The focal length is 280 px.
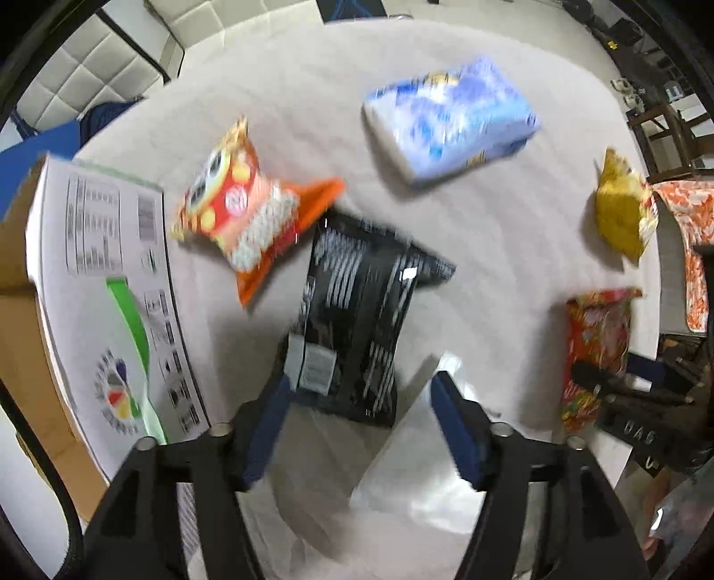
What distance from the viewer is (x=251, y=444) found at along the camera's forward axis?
0.216ft

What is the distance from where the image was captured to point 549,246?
0.147m

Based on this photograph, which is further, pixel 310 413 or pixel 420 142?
pixel 310 413

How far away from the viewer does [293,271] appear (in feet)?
0.496

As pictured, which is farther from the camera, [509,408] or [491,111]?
[509,408]

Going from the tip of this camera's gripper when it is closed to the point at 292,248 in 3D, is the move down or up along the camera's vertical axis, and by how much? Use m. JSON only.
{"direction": "up", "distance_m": 0.065}

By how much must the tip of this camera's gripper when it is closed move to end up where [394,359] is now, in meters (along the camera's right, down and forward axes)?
(0.022, -0.001, 0.026)

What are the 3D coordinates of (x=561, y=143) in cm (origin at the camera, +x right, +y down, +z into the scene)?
(15.2, -11.8, 13.7)

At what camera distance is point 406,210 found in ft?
0.480

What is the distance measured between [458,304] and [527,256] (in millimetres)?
57

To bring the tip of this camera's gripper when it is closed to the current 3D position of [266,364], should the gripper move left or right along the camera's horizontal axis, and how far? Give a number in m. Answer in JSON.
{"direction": "left", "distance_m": 0.055}

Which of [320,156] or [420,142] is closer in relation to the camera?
[420,142]

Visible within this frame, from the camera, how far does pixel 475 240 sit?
0.148 meters

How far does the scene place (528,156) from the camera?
139 millimetres

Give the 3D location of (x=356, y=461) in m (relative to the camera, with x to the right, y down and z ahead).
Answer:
(-0.001, 0.109, 0.164)

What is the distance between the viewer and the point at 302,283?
0.152 m

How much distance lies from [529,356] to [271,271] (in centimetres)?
17.2

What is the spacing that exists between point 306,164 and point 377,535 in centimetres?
28.8

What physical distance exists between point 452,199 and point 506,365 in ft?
0.359

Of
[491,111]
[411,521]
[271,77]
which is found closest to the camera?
[491,111]

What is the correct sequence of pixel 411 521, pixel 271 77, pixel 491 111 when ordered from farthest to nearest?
pixel 411 521
pixel 271 77
pixel 491 111

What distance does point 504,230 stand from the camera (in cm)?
14.7

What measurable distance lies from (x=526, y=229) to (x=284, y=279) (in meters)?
0.152

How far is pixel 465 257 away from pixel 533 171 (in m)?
0.083

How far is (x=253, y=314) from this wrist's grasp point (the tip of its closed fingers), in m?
0.071

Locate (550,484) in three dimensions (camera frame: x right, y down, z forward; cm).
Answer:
(5.7, 5.4, 5.2)

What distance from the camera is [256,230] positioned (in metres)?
0.126
